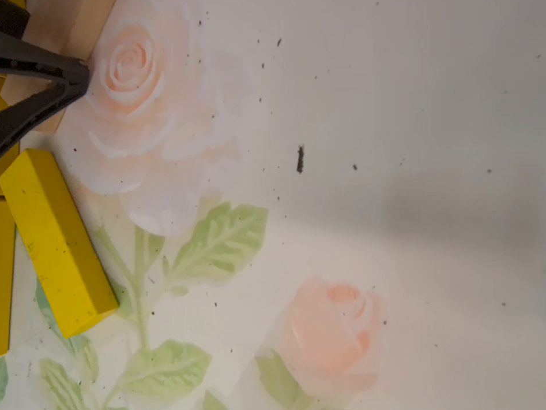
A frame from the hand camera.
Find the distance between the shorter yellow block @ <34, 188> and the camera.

20.4 cm

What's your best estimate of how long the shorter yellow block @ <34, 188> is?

9.4 cm

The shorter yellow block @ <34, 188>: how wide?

3.4 cm

